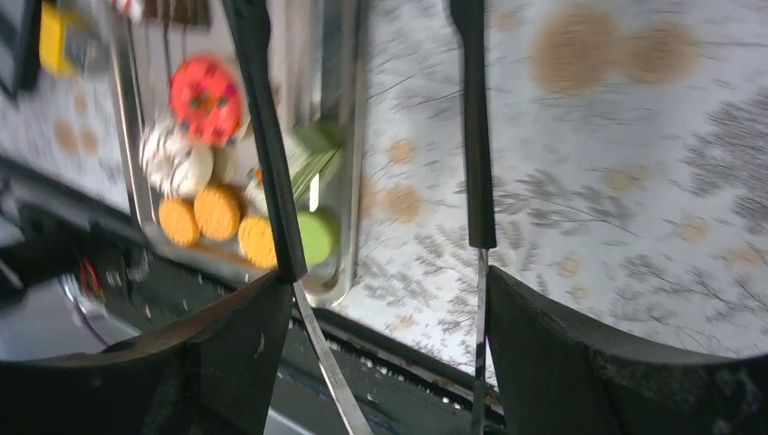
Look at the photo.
Stitching this image onto the left end of a panorama, would the white donut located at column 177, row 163 sit nearer the stitch line than the far edge?
A: yes
B: no
Answer:
B: no
Is the strip of image to the left of the white donut wider than the strip to its right?
A: no
B: yes
Answer:
A: no
